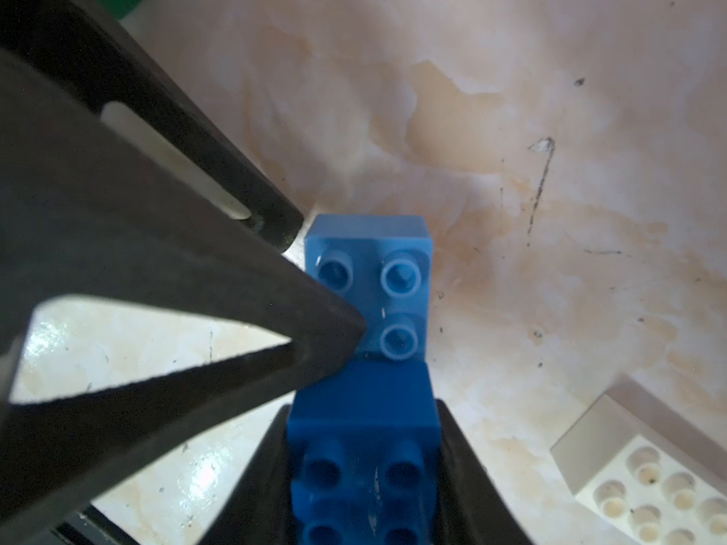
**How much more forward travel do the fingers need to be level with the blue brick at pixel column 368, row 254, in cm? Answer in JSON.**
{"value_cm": 1.1}

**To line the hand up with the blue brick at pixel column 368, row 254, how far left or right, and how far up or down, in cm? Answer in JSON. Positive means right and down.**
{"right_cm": 0.0, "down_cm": -4.3}

